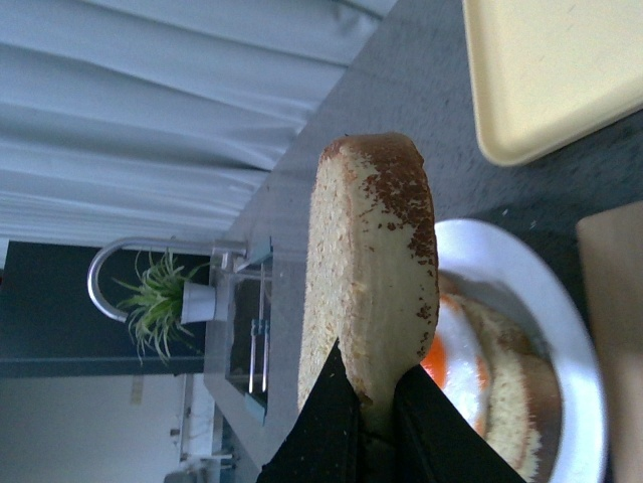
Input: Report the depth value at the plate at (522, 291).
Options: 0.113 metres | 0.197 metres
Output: 0.197 metres
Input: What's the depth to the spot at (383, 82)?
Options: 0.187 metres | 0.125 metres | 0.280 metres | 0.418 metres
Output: 0.418 metres
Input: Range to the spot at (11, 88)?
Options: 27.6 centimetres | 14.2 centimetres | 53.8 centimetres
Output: 53.8 centimetres
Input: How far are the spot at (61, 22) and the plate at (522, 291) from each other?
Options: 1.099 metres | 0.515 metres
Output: 0.515 metres
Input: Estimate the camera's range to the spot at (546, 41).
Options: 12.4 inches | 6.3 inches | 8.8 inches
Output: 8.8 inches
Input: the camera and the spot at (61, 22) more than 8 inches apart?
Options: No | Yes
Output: Yes
